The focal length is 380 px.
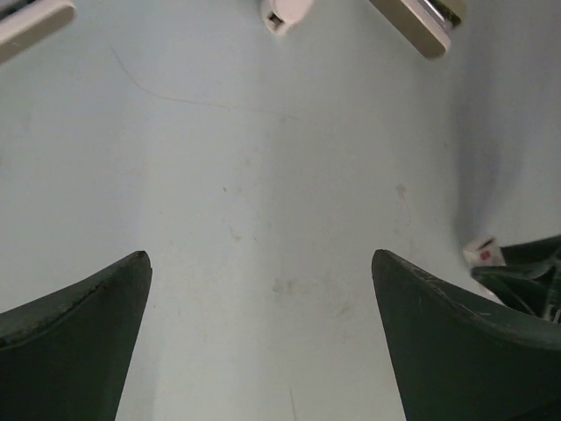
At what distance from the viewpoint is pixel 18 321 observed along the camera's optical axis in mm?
76

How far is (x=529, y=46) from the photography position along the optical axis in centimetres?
42.4

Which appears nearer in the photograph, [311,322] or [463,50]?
[311,322]

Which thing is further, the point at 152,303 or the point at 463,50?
the point at 463,50

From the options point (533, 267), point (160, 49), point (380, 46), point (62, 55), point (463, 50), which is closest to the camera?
point (62, 55)

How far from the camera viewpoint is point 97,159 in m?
0.262

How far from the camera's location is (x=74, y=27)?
25.1 centimetres

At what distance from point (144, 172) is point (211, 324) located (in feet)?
0.434

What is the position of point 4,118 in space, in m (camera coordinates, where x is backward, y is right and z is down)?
(-0.238, -0.181, -0.060)

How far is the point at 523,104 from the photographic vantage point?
427 mm

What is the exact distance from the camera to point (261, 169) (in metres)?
0.311

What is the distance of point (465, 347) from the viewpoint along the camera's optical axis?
0.268ft

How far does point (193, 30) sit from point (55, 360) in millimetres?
265

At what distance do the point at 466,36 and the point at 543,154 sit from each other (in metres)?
0.171

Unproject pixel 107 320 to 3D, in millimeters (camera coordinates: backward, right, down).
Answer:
(-105, -50, 31)

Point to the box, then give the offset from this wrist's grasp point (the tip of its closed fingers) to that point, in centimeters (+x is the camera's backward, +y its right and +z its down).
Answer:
(481,252), offset (-24.3, 21.4, 2.5)

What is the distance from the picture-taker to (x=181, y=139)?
0.284 meters

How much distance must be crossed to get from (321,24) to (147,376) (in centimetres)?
32.1
